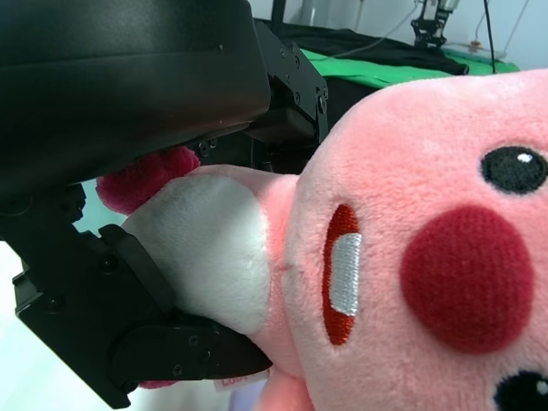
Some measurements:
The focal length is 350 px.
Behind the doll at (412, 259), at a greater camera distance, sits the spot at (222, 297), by 26 millimeters.
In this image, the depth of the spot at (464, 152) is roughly 63 millimeters.
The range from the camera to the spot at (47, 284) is 74 millimeters.
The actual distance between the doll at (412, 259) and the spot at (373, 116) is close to 31 millimeters.
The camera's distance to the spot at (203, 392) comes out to 225 millimeters.
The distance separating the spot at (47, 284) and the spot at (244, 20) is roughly 71 millimeters.
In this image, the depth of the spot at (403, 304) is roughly 62 millimeters.
